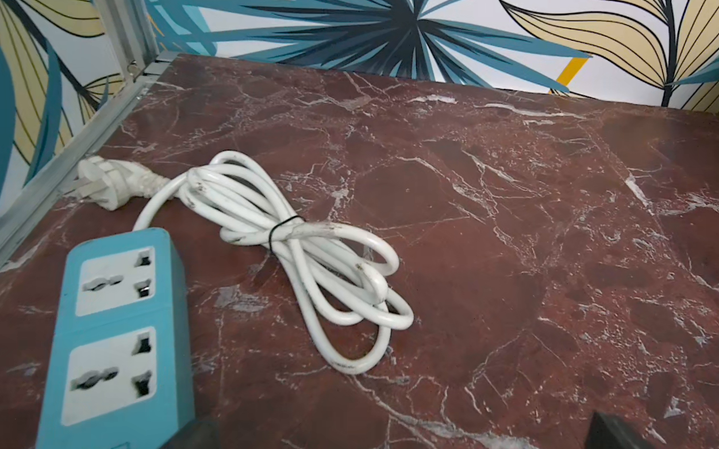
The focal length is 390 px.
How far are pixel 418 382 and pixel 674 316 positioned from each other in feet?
0.620

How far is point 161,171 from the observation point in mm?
320

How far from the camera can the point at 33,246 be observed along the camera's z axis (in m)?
0.267

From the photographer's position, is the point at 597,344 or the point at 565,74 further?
the point at 565,74

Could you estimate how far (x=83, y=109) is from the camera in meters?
0.433

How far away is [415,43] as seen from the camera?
0.453 metres

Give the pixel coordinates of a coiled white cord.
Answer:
(306, 252)

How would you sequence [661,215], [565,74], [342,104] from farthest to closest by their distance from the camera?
[565,74] → [342,104] → [661,215]

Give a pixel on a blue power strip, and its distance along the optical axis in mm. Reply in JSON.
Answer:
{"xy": [120, 348], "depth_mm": 193}

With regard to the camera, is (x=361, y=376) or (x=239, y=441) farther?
(x=361, y=376)

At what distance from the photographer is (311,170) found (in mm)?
329

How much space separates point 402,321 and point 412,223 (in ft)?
0.315

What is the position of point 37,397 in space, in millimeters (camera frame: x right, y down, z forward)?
(-154, 78, 209)

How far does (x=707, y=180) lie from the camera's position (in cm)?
34.8

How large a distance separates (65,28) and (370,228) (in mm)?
358

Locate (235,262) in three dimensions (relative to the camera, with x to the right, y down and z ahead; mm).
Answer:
(-79, 23, 264)

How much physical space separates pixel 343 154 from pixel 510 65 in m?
0.267

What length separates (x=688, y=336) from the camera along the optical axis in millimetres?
237

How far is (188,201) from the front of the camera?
0.839ft
